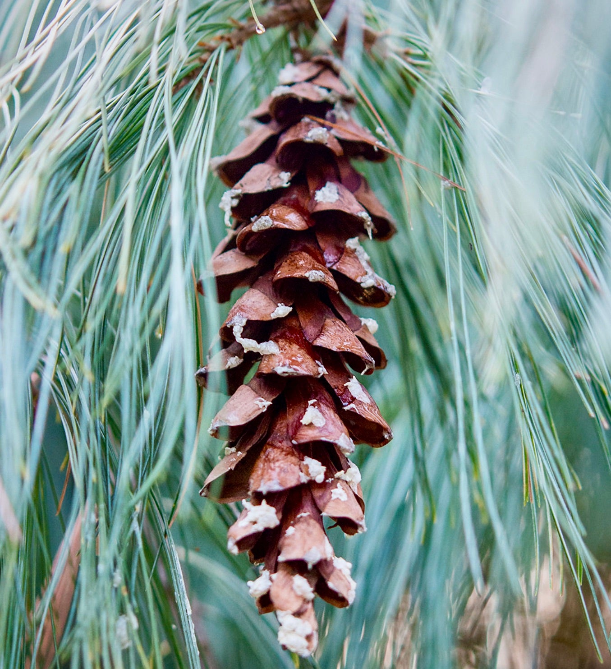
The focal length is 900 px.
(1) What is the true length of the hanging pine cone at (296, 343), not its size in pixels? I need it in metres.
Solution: 0.145
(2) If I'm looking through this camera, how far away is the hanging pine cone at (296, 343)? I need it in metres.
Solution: 0.218
